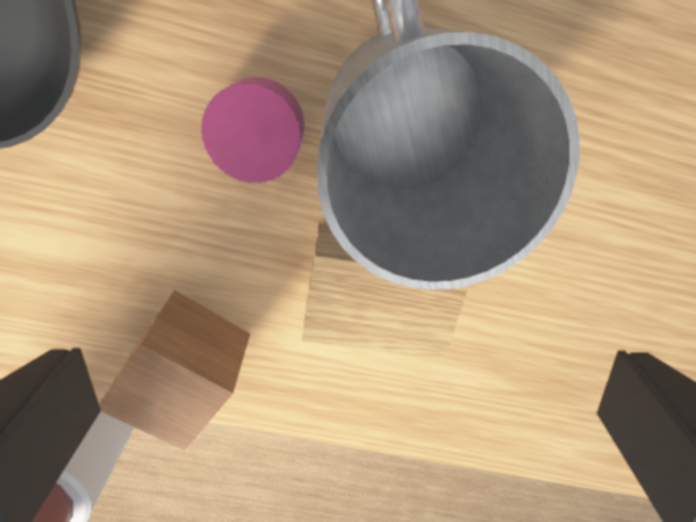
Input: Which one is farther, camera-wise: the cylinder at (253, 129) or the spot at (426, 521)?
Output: spot at (426, 521)
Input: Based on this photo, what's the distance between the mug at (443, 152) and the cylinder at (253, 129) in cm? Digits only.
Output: 9.8
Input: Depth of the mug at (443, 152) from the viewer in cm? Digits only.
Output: 24.5
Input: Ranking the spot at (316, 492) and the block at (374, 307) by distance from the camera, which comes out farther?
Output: spot at (316, 492)
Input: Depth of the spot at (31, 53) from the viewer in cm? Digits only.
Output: 22.1
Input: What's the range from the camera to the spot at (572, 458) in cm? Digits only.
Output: 35.6
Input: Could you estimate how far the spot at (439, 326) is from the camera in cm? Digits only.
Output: 24.8
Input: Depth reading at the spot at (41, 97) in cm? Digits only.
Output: 22.2
